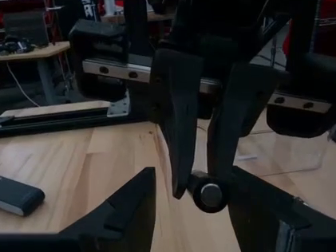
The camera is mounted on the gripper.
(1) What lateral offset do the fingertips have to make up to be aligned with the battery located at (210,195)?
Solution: right by 0.9 cm
